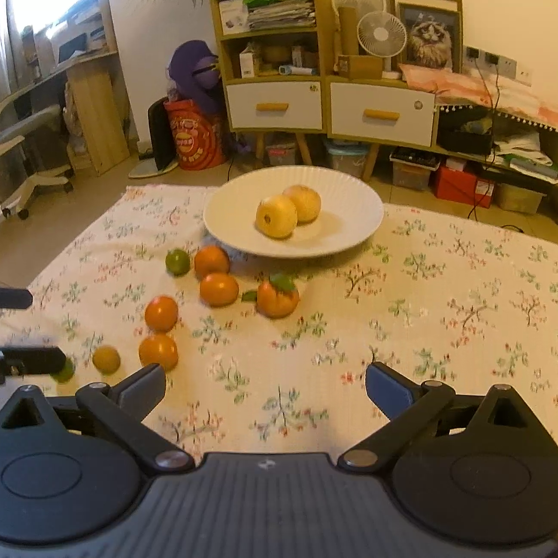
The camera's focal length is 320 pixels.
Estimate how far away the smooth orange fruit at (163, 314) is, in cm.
30.1
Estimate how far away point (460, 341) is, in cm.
24.6
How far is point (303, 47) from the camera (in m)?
0.95
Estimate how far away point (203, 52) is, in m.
1.05
